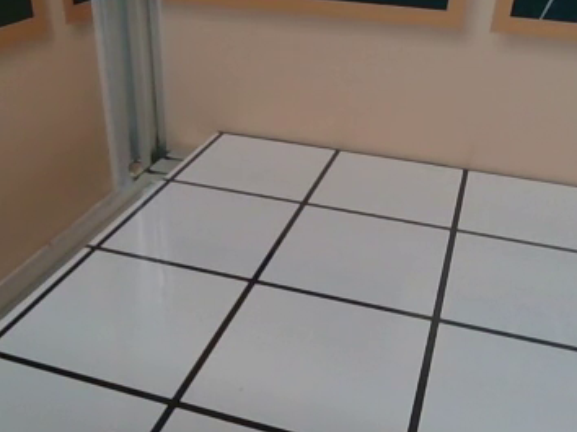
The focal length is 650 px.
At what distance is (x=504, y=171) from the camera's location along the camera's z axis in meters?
0.493

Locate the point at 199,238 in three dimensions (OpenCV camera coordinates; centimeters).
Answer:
(-5.4, 1.4, 39.4)

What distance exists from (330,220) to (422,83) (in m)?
0.138

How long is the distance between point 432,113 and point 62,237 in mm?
282

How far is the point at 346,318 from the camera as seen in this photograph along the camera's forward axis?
0.328 meters

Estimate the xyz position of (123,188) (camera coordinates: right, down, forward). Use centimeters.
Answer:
(-13.4, -2.2, 52.4)

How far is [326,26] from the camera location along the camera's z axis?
0.487m

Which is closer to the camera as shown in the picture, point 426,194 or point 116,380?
point 116,380

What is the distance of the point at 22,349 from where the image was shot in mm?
296

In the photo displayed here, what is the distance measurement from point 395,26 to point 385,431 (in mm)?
309

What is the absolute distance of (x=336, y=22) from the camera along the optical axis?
48.4cm

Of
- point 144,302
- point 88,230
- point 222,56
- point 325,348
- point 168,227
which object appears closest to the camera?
point 325,348

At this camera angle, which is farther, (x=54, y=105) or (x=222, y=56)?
(x=222, y=56)

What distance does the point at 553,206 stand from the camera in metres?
0.447

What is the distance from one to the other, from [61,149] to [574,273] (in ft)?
1.159

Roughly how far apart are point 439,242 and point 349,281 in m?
0.074

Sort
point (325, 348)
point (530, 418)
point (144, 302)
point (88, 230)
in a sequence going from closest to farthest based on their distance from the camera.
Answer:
point (530, 418) < point (325, 348) < point (144, 302) < point (88, 230)

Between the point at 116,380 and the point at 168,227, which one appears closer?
the point at 116,380

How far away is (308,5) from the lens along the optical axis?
19.08 inches

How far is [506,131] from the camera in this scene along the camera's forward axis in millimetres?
481

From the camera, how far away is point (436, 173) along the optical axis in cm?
49.1

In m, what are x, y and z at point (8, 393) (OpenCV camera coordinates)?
(-0.122, 0.077, 0.271)

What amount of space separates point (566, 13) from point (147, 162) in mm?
335
